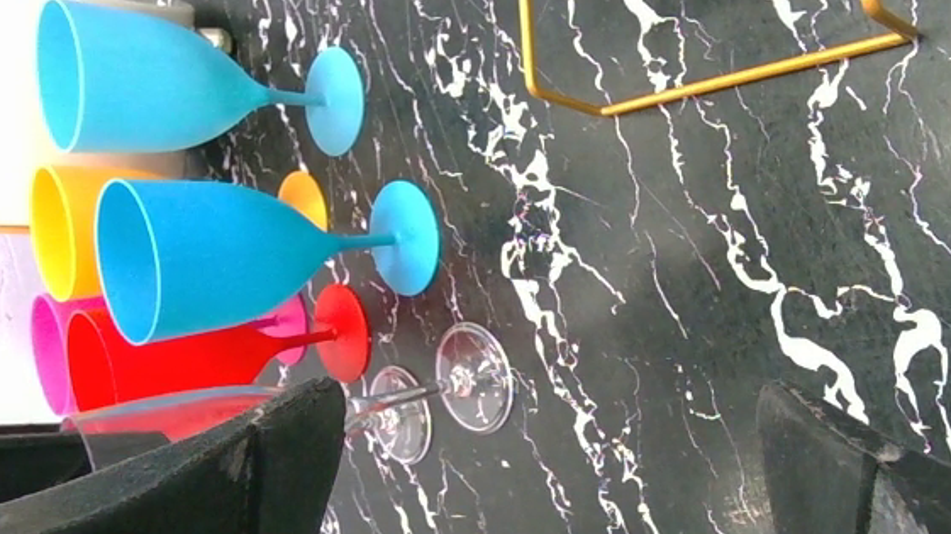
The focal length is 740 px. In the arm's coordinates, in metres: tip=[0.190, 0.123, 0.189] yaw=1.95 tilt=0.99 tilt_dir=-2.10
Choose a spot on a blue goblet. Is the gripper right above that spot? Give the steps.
Blue goblet: pixel (143, 89)
Spot straight below the gripper: (883, 300)
Error right in the picture ~ -0.345 m
Error up in the picture ~ 0.096 m
Picture right, in the arm's axes = (cos(yaw), sin(yaw)) = (cos(1.95), sin(1.95)) = (-0.370, 0.929)
Picture up, in the arm's axes = (-sin(yaw), cos(yaw)) = (-0.929, -0.370)
Move = error right * picture right + error up * picture up = -0.345 * (-0.370, 0.929) + 0.096 * (-0.929, -0.370) = (0.038, -0.356) m
Goal = tip + move = (0.190, 0.123) + (0.038, -0.356) = (0.228, -0.233) m
Distance to move = sqrt(0.038**2 + (-0.356)**2) = 0.358 m
Lined up (within 0.02 m)? 0.358 >= 0.02, so no
